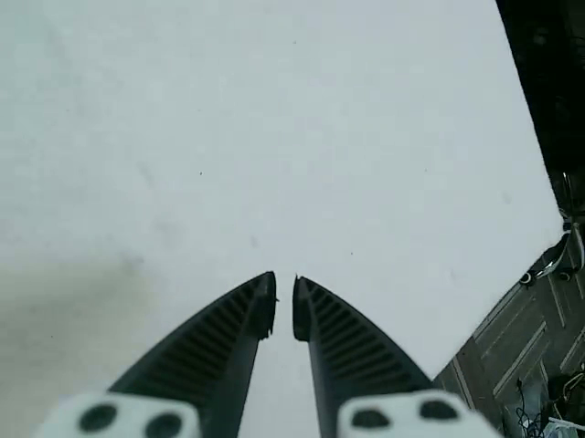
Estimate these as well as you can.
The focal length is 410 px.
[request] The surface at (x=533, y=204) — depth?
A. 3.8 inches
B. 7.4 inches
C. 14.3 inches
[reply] C
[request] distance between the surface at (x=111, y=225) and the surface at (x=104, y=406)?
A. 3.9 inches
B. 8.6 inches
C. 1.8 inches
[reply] A
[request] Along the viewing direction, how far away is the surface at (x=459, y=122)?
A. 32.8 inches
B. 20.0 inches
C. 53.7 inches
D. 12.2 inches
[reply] D
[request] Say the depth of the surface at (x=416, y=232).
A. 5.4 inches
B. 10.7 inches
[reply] B
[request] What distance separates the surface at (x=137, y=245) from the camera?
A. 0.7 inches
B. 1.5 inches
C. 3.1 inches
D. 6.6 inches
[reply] D
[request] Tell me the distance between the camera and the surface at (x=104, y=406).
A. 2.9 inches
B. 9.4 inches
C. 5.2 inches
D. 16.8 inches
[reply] A
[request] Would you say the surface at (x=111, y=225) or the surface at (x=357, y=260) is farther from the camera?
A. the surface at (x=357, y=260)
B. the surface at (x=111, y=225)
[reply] A
